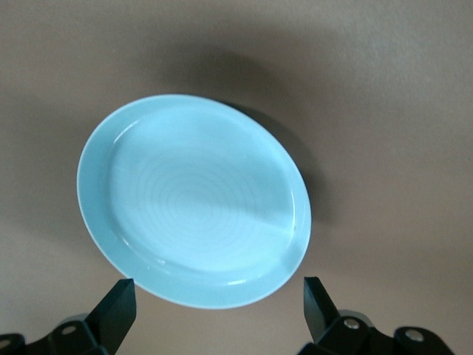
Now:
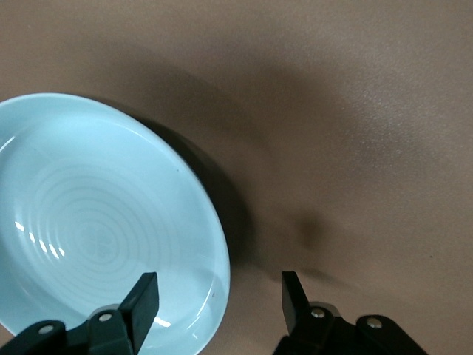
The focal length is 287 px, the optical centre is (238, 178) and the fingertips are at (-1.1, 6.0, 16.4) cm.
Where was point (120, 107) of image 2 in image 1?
[198, 94]
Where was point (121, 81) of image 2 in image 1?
[192, 74]
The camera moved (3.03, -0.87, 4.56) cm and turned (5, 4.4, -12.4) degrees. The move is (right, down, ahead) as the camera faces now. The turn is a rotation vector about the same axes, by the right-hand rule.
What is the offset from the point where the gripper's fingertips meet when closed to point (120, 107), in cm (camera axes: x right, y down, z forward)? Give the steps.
Same point in image 1: (198, 94)
Lens distortion: small
Without the rotation = (198, 94) rotated by (-5, -4.4, 12.4) degrees = (193, 111)
Shift in x = 193 − 120 = 73 px
Pixels from centre = 193 − 238 = -45 px
Depth = (focal length × move right − pixels from centre × move ahead) / shift = (287 × 3.03 − (-45) × 4.56) / 73 = (869.61 − (-205.2)) / 73 = 1074.81 / 73 = 14.7 cm
Right of the camera = (x − centre x) × depth / focal length = (120 − 238) × 14.7 / 287 = -6.0 cm
Down from the camera = (y − centre y) × depth / focal length = (107 − 178) × 14.7 / 287 = -3.6 cm
From the fingertips = (right, down, depth) − fingertips = (-6.0, -3.6, 14.7) − (-1.1, 6.0, 16.4) = (-4.9, -9.6, -1.7) cm
Between the fingers? no
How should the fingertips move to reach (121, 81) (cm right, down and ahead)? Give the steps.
Same point in image 1: (192, 74)
Lens distortion: small
Without the rotation = (192, 74) rotated by (-5, -4.4, 12.4) degrees = (191, 91)
Shift in x = 191 − 121 = 70 px
Pixels from centre = 191 − 238 = -47 px
Depth = (focal length × move right − pixels from centre × move ahead) / shift = (287 × 3.03 − (-47) × 4.56) / 70 = (869.61 − (-214.32)) / 70 = 1083.93 / 70 = 15.5 cm
Right of the camera = (x − centre x) × depth / focal length = (121 − 238) × 15.5 / 287 = -6.3 cm
Down from the camera = (y − centre y) × depth / focal length = (81 − 178) × 15.5 / 287 = -5.2 cm
From the fingertips = (right, down, depth) − fingertips = (-6.3, -5.2, 15.5) − (-1.1, 6.0, 16.4) = (-5.2, -11.2, -0.9) cm
Between the fingers? no
